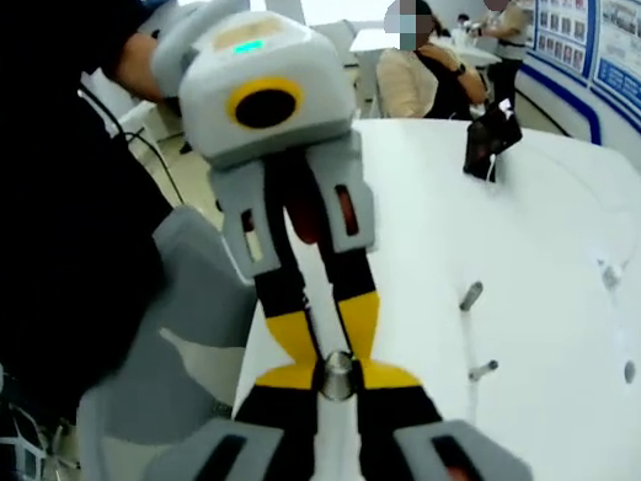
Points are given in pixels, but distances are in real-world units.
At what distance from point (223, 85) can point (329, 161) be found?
2.65 inches

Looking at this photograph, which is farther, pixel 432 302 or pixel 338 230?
pixel 432 302

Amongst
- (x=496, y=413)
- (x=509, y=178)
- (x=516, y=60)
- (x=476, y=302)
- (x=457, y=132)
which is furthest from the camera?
(x=516, y=60)

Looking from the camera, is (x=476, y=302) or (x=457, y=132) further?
(x=457, y=132)

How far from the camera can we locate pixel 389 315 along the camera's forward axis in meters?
0.305

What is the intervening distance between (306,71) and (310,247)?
33.2 cm

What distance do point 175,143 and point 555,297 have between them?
3.862 m

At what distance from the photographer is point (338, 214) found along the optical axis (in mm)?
124

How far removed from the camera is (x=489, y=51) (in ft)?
4.301

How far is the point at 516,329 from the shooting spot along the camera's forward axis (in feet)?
0.814

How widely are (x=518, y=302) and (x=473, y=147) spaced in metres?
0.354

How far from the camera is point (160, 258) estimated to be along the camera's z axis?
0.275 m

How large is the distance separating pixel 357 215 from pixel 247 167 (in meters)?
0.062

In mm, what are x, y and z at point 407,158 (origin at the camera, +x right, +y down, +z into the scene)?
(182, -174, 503)

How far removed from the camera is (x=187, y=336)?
29.5cm

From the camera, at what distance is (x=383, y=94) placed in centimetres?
86.4

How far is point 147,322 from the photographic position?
254mm

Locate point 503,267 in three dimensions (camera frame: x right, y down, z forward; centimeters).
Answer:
(26.5, 4.0, 30.6)

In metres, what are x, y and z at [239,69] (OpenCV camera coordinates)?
(-0.027, -0.054, 0.067)

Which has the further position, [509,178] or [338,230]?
[509,178]

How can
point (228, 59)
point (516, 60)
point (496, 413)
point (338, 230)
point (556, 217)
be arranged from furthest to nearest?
point (516, 60), point (556, 217), point (496, 413), point (338, 230), point (228, 59)

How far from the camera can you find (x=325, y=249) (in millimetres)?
132

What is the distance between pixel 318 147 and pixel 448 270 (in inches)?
11.17
